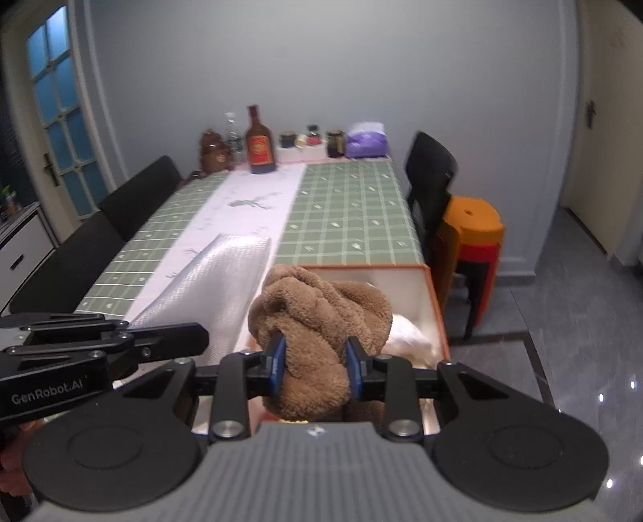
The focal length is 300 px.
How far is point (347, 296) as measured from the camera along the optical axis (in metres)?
0.168

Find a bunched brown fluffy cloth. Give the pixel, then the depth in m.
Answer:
(322, 317), 0.140 m

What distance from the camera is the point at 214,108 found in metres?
1.038

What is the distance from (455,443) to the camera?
0.049 m

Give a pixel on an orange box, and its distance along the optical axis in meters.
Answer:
[436, 305], 0.347 meters

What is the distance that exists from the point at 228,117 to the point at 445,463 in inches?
48.68

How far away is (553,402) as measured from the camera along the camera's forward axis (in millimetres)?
913

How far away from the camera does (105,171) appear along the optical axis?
122.1 centimetres

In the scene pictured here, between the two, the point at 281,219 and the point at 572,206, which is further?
the point at 572,206

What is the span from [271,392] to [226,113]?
121.7cm

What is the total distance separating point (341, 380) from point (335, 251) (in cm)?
51.8

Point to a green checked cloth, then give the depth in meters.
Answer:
(346, 209), 0.771 meters

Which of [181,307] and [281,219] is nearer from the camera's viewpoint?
[181,307]

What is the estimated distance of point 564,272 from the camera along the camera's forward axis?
1.475m

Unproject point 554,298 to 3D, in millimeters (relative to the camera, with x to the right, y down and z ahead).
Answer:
(1367, 163, 1338)

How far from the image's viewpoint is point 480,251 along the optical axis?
991 millimetres

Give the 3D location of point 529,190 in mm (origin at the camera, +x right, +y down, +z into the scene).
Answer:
(995, -375, 1119)

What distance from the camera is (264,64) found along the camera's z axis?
92.0cm

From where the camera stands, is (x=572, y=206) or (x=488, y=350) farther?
(x=572, y=206)

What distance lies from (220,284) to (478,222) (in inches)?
40.81
